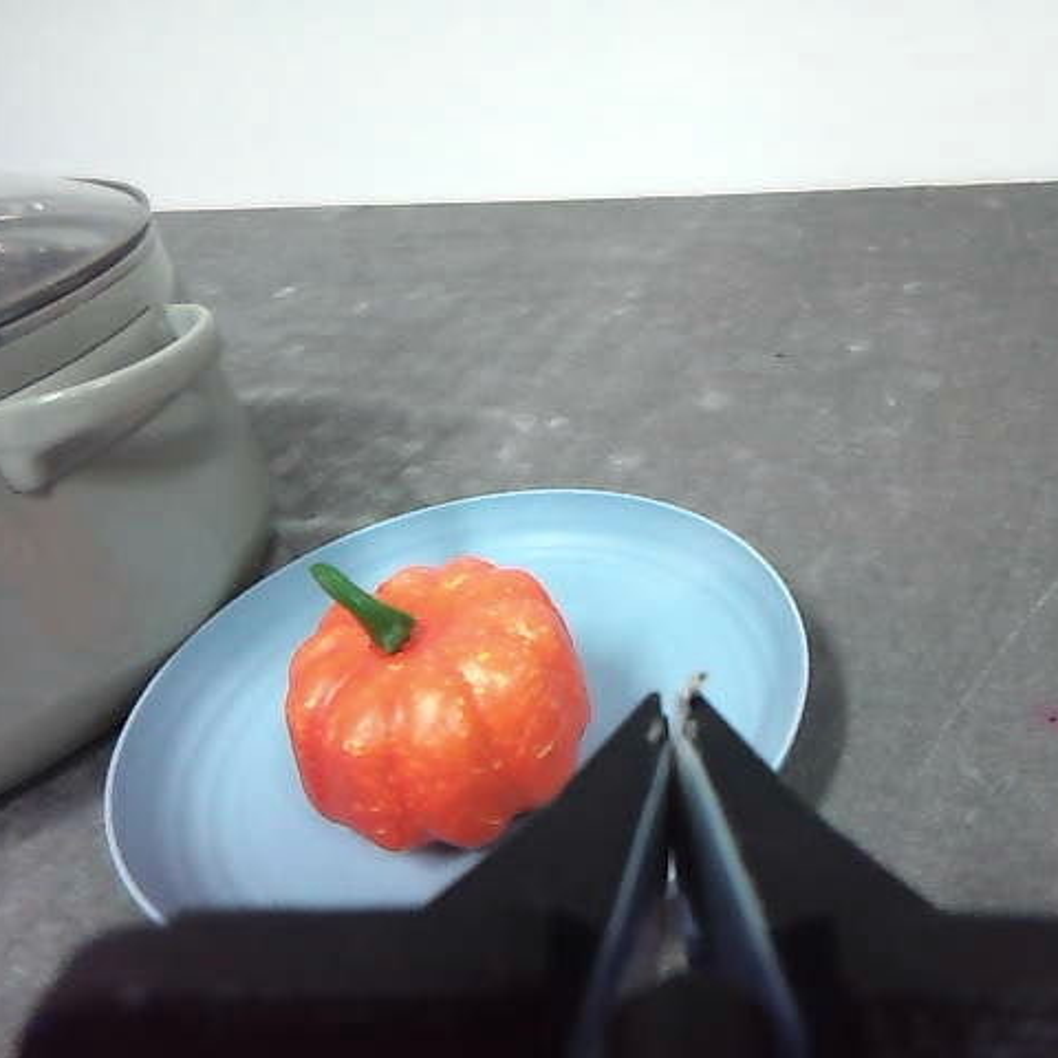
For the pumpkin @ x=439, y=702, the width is 7.4 centimeters.
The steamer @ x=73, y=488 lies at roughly 27.7 centimeters from the camera.
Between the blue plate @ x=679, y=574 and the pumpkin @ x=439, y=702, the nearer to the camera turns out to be the pumpkin.
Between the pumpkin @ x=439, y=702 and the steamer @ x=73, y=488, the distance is 12.7 centimeters.
